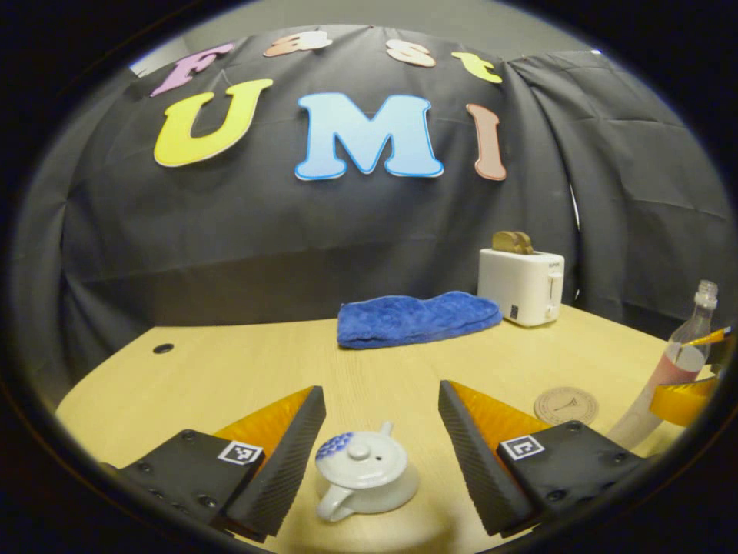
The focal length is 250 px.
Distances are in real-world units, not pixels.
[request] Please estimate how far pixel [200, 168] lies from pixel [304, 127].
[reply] That's roughly 296 mm.
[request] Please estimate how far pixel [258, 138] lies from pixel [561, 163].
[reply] That's roughly 961 mm.
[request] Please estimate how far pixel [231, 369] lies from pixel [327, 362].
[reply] That's roughly 180 mm.
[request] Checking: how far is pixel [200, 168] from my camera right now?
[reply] It's about 463 mm away.
